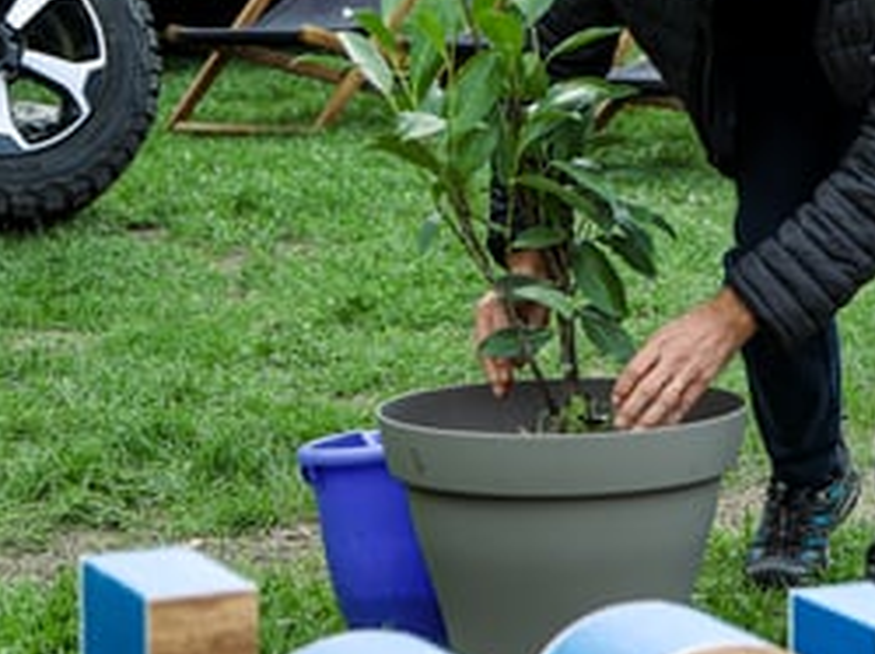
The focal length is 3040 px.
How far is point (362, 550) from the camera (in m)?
3.967
